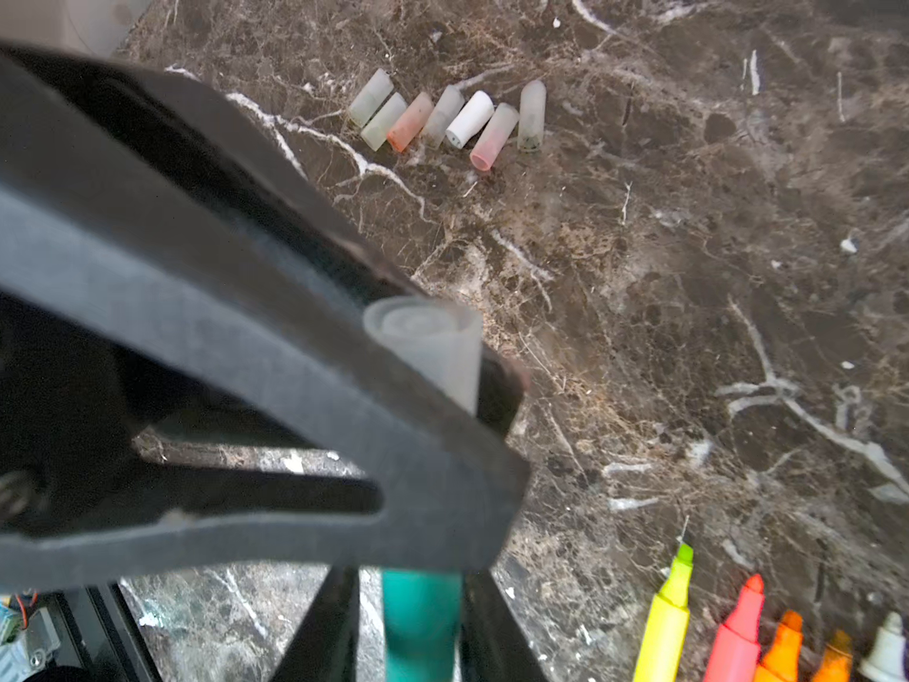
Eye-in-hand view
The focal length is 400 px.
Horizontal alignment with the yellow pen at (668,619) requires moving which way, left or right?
right
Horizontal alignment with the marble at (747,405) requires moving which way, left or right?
right
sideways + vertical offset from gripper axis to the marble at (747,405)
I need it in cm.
right 17.1 cm / down 2.4 cm
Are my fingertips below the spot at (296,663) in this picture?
no
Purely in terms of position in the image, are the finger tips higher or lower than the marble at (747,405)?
lower
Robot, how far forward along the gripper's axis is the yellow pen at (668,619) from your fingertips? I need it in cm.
5.1 cm
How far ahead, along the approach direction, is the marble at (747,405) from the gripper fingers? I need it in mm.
105 mm
